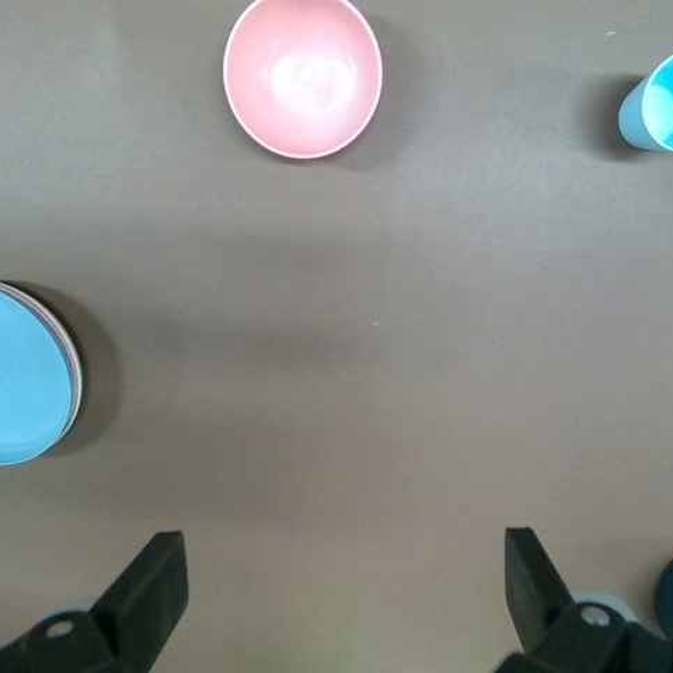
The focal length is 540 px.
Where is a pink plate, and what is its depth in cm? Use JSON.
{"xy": [303, 66], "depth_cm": 49.2}
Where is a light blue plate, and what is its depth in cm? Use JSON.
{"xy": [4, 396], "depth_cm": 59.0}
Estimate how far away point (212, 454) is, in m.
0.612
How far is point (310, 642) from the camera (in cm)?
67.0
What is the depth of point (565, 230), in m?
0.528
